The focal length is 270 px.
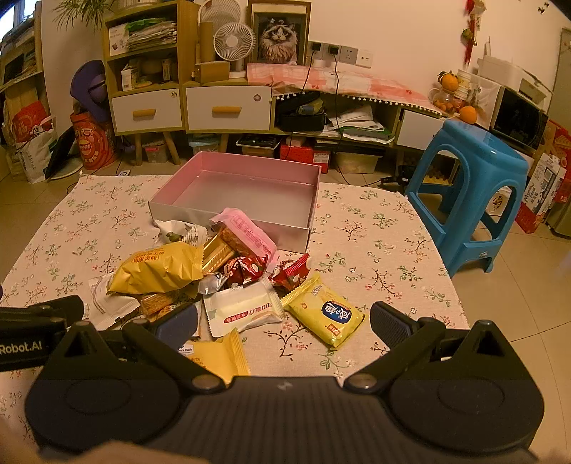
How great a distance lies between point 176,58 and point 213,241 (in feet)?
3.586

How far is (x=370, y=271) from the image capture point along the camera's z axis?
1.196 feet

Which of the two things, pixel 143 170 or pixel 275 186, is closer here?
pixel 275 186

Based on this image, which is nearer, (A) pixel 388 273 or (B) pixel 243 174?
(A) pixel 388 273

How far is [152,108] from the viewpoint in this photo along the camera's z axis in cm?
97.1

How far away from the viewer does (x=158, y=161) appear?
1.211 metres

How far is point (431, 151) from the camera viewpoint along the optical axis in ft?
2.497

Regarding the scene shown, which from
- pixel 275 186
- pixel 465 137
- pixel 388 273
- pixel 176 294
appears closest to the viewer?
pixel 176 294

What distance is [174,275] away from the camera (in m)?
0.255

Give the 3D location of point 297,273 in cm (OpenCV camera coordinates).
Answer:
(1.5, 3.4, 29.9)

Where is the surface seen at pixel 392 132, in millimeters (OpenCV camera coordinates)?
(483, -491, 1034)

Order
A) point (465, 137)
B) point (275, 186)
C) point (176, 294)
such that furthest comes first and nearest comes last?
1. point (465, 137)
2. point (275, 186)
3. point (176, 294)

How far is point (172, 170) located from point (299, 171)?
904 mm

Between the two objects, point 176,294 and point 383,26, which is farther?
point 383,26

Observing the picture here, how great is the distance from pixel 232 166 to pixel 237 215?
0.222 metres

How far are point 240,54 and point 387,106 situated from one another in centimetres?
68.7

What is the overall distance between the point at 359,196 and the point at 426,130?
2.627ft

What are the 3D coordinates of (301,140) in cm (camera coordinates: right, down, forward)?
(7.8, -45.8, 112.8)

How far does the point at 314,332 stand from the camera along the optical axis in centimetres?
28.2

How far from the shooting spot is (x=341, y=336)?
0.269m

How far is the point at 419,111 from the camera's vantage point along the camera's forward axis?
0.946 meters

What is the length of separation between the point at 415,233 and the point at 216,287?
1.152 feet

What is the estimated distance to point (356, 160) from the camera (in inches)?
46.45
